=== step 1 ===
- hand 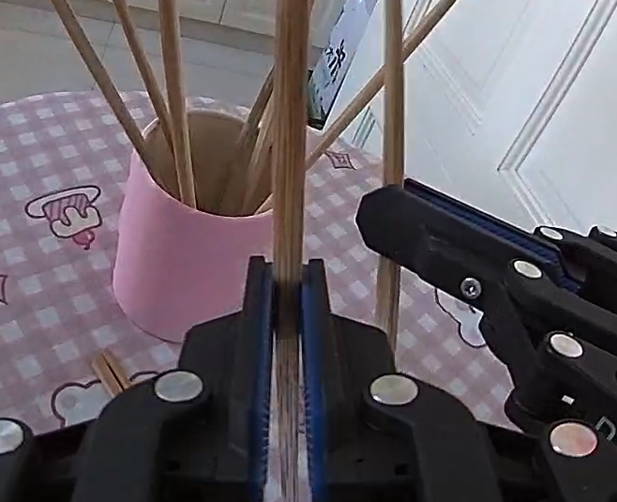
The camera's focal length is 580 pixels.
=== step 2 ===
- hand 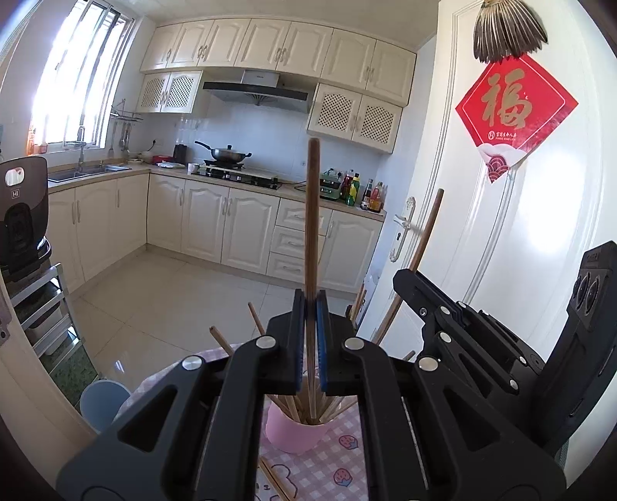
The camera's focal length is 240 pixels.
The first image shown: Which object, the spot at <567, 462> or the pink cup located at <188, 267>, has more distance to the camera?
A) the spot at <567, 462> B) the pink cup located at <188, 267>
B) the pink cup located at <188, 267>

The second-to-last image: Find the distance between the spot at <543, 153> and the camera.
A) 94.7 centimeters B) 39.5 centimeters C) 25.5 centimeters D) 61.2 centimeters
D) 61.2 centimeters

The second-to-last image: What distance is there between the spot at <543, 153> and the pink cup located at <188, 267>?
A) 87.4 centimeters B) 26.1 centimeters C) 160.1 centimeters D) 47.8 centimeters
D) 47.8 centimeters

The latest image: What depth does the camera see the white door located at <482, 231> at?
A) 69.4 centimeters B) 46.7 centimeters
B) 46.7 centimeters

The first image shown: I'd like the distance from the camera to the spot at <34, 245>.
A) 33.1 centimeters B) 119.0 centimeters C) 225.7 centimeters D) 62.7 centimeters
A) 33.1 centimeters

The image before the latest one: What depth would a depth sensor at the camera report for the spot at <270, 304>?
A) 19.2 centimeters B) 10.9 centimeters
B) 10.9 centimeters

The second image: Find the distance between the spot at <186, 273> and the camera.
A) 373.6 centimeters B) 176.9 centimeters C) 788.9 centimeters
B) 176.9 centimeters

